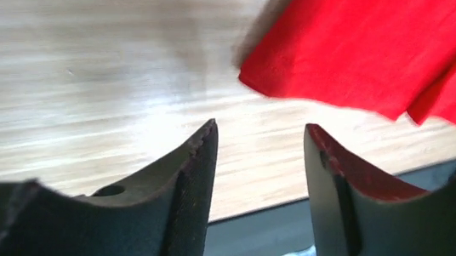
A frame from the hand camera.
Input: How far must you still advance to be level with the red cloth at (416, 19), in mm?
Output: 58 mm
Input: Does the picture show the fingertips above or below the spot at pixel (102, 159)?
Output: Above
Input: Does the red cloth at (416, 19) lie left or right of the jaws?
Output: Right
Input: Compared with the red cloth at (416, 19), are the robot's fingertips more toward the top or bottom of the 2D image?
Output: Bottom
